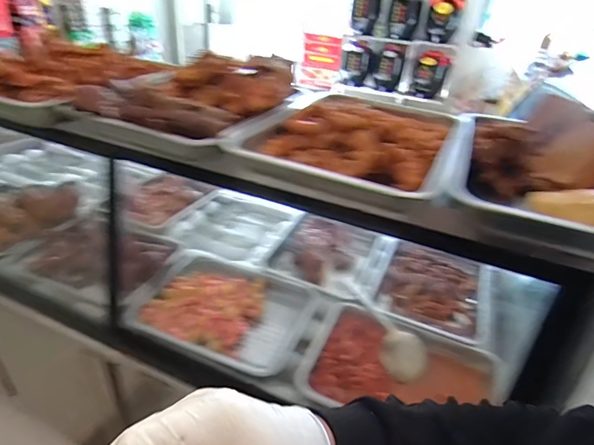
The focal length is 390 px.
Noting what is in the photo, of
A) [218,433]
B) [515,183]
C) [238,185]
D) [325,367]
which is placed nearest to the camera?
[218,433]

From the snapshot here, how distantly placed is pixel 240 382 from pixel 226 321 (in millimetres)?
138

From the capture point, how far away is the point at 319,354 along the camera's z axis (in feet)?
2.780

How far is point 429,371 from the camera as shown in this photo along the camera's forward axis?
2.845 feet

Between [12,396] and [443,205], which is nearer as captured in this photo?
[443,205]

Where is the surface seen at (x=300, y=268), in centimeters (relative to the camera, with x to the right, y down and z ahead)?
(1.1, 13.7, 115.9)

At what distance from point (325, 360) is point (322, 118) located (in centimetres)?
51.6

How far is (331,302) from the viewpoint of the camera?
984 mm

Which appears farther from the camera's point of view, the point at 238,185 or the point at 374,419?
the point at 238,185

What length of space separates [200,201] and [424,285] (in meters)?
0.795

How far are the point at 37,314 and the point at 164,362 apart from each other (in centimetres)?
40.6

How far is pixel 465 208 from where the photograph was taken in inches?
17.10

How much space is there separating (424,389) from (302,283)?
37.3 cm

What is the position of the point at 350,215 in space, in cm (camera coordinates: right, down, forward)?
(8.0, -1.1, 58.4)

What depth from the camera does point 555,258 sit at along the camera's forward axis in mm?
462

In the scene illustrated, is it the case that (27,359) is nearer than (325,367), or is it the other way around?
(325,367)

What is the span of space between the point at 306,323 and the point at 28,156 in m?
1.387

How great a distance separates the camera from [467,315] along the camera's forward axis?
1.046 metres

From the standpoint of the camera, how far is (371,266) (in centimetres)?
117.1

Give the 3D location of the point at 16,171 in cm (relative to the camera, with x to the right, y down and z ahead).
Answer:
(-109.7, -20.0, 151.4)

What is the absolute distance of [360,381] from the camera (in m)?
0.815

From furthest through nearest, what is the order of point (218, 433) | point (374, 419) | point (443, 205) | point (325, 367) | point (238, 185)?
point (325, 367)
point (238, 185)
point (443, 205)
point (374, 419)
point (218, 433)

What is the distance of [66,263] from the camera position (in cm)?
109.6
